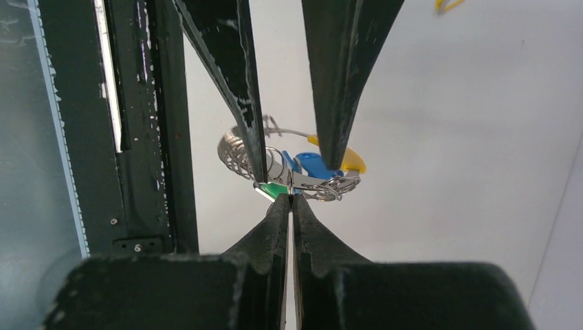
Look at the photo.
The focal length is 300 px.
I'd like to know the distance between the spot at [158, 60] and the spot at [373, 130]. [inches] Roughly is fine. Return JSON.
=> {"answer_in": 13}
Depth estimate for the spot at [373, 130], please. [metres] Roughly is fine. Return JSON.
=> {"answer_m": 0.47}
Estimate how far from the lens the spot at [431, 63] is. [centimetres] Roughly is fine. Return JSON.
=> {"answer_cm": 46}
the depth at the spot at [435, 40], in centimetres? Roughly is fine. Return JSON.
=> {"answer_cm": 45}
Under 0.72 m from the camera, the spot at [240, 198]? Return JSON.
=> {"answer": true}
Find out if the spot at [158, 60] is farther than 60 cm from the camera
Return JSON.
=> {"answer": false}
